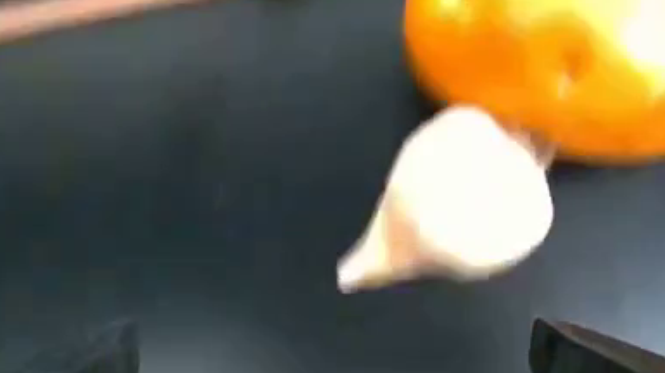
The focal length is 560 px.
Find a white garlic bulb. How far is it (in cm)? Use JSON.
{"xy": [455, 202], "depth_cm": 15.1}
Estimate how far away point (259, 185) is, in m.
0.197
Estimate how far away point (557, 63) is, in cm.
13.6
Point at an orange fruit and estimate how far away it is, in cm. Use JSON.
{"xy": [601, 30], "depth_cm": 13.1}
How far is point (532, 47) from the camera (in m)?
0.137
